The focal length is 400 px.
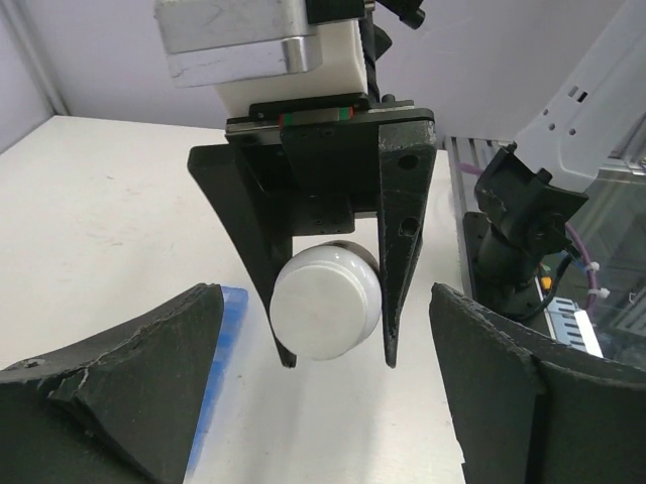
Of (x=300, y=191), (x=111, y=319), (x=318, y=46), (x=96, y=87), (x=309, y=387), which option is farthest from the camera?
(x=96, y=87)

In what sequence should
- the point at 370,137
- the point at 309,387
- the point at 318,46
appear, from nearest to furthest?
the point at 318,46
the point at 370,137
the point at 309,387

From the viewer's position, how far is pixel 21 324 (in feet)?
1.304

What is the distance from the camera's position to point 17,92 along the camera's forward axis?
66.0 centimetres

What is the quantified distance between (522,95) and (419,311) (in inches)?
16.47

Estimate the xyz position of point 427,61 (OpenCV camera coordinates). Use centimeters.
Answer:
(15.8, -28.2, 59.8)

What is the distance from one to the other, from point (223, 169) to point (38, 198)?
0.518 m

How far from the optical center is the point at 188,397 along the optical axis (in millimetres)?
116

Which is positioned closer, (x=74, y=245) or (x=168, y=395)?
(x=168, y=395)

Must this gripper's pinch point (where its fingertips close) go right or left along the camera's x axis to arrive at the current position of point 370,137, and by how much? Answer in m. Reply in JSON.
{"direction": "right", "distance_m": 0.019}

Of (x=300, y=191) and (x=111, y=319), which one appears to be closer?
(x=300, y=191)

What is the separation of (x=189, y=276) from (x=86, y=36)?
19.23 inches

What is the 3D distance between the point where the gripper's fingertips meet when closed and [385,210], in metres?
0.043

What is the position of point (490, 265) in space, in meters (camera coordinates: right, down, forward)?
(0.179, 0.021, 0.423)

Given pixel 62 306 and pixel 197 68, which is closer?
pixel 197 68

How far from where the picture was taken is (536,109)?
623 millimetres

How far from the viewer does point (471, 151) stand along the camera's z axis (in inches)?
25.24

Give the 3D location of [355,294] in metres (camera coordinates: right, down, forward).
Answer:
(0.013, 0.019, 0.156)

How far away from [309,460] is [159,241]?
0.309 meters

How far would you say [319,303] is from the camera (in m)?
0.158

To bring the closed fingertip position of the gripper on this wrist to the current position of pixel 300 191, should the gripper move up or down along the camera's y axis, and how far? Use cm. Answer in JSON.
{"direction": "up", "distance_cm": 4.5}

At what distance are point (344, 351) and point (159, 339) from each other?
0.083m

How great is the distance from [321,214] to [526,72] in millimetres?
546

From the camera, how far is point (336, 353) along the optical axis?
161mm

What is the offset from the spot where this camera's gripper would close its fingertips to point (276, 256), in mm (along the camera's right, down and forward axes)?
(-24, -13, 48)

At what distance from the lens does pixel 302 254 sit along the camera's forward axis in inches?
6.60

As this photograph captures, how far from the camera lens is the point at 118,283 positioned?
0.436 metres
